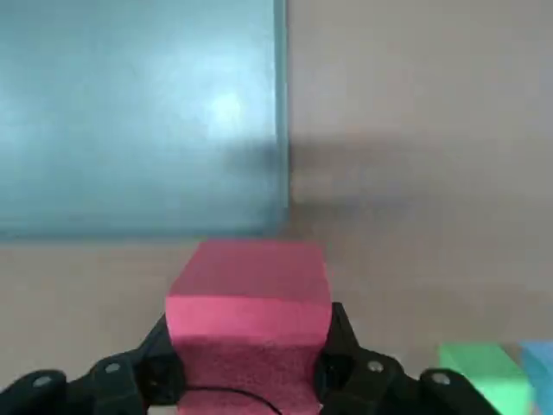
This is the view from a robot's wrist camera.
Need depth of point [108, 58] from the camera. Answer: It's about 0.302 metres away.
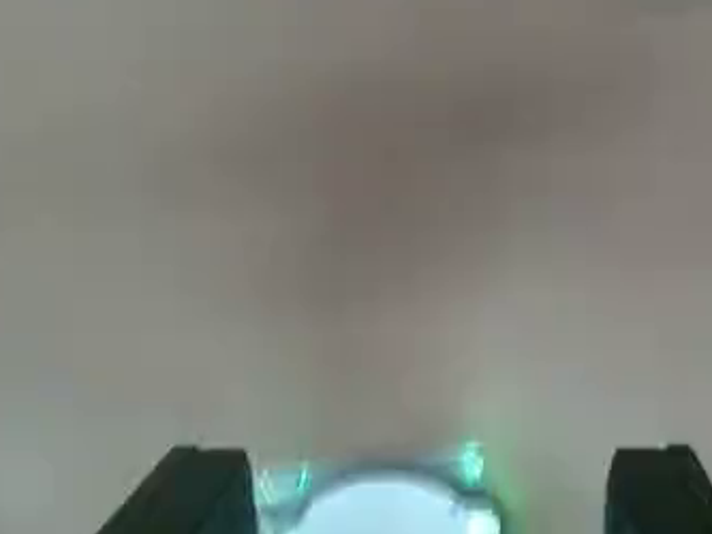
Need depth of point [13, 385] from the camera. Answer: It's about 0.655 metres away.
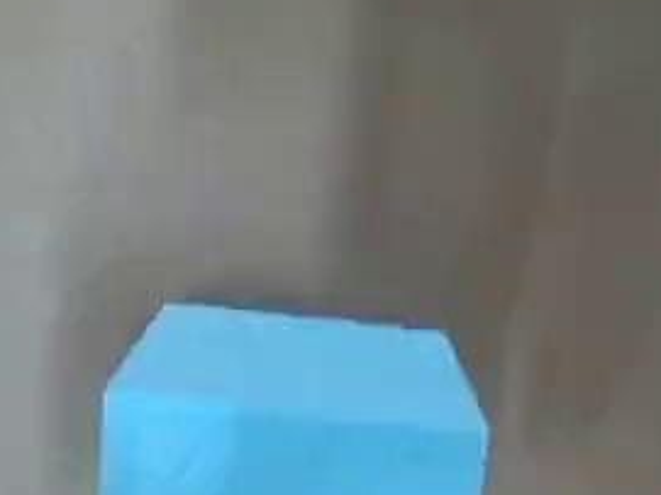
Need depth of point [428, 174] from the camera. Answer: It's about 0.195 metres away.
